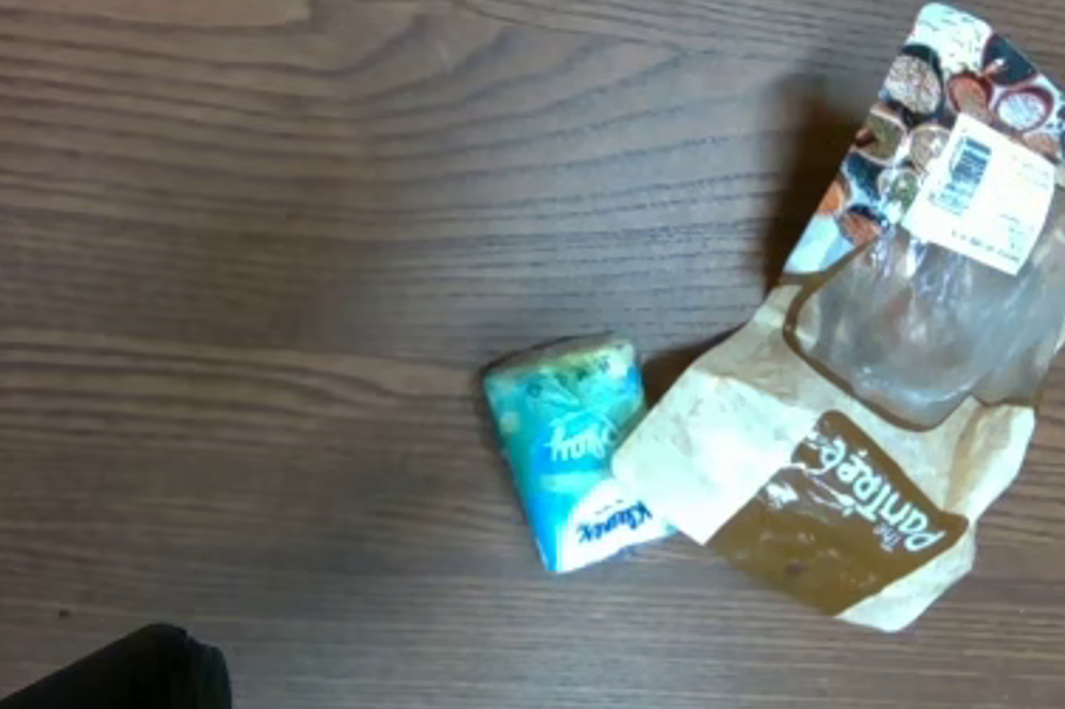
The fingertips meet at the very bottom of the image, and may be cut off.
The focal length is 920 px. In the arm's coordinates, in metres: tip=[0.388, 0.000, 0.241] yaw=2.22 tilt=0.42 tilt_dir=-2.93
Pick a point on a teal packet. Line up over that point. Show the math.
Teal packet: at (569, 399)
Where the gripper would land: (527, 411)
Offset right in the picture ~ 0.014 m
Offset up in the picture ~ 0.004 m
Picture right, in the arm's axes = (cos(yaw), sin(yaw)) = (cos(2.22), sin(2.22)) = (-0.605, 0.797)
Picture up, in the arm's axes = (-sin(yaw), cos(yaw)) = (-0.797, -0.605)
Move = offset right * picture right + offset up * picture up = 0.014 * (-0.605, 0.797) + 0.004 * (-0.797, -0.605) = (-0.012, 0.009) m
New position = tip + move = (0.388, 0.000) + (-0.012, 0.009) = (0.376, 0.009) m
Distance to move = sqrt((-0.012)**2 + 0.009**2) = 0.015 m
Lined up before moving (within 0.02 m)? 0.015 < 0.02, so yes
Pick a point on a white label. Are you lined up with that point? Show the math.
White label: at (976, 213)
Where the gripper would land: (527, 411)
Offset right in the picture ~ 0.141 m
Offset up in the picture ~ 0.067 m
Picture right, in the arm's axes = (cos(yaw), sin(yaw)) = (cos(2.22), sin(2.22)) = (-0.605, 0.797)
Picture up, in the arm's axes = (-sin(yaw), cos(yaw)) = (-0.797, -0.605)
Move = offset right * picture right + offset up * picture up = 0.141 * (-0.605, 0.797) + 0.067 * (-0.797, -0.605) = (-0.139, 0.072) m
New position = tip + move = (0.388, 0.000) + (-0.139, 0.072) = (0.249, 0.072) m
Distance to move = sqrt((-0.139)**2 + 0.072**2) = 0.157 m
Lined up (within 0.02 m)? 0.157 >= 0.02, so no
